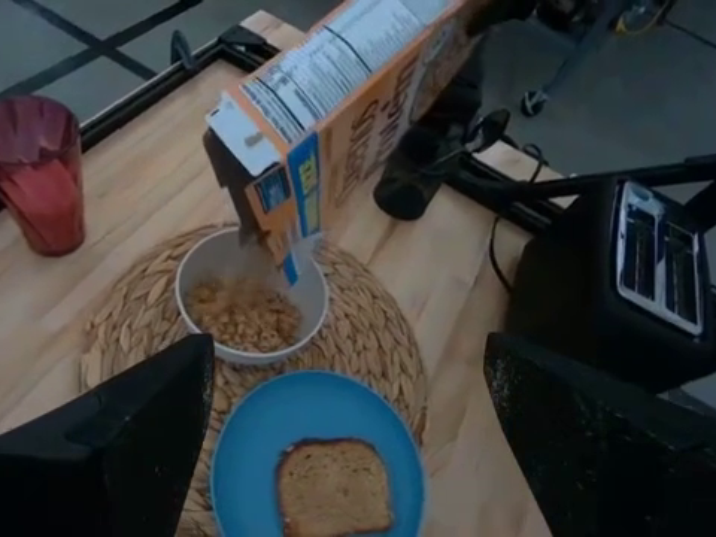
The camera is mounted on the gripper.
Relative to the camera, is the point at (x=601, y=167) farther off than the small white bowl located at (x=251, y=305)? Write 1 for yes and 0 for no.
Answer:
1
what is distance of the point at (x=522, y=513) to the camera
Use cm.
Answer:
Close to 52.4 cm.
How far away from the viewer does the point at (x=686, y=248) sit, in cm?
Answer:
Depth: 57.3 cm.
